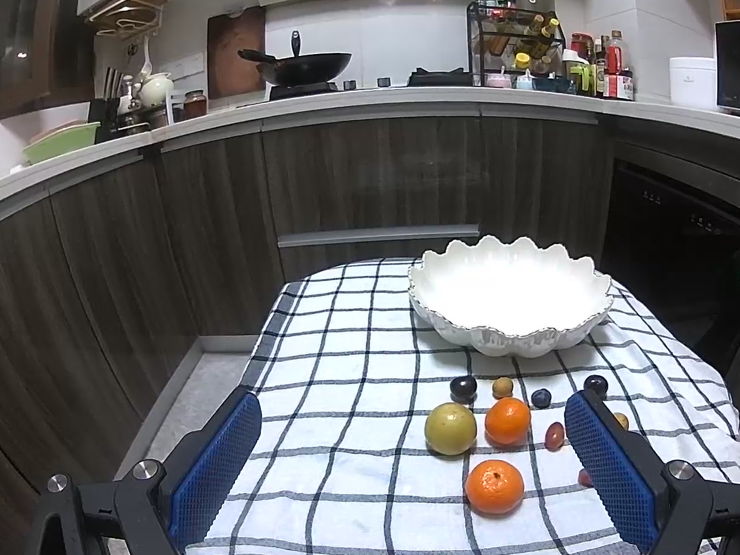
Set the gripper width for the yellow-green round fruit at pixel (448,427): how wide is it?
Just about 0.046 metres.
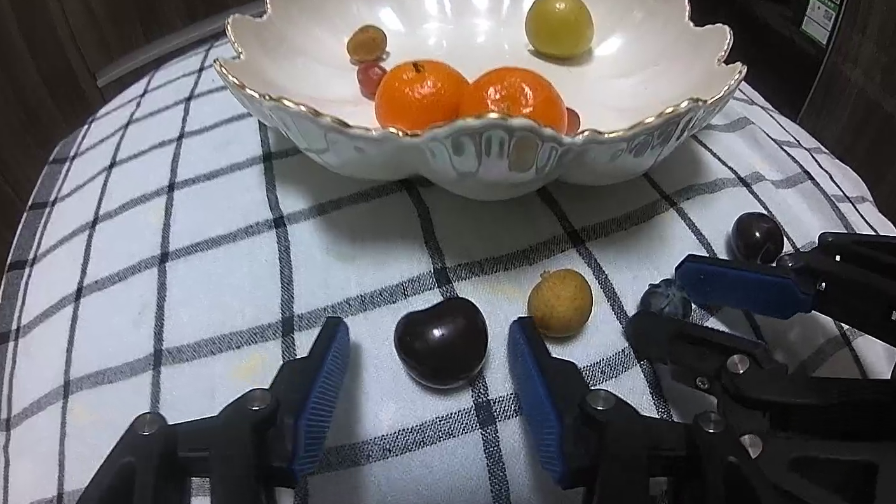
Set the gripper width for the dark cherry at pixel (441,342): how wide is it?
Just about 0.027 metres.
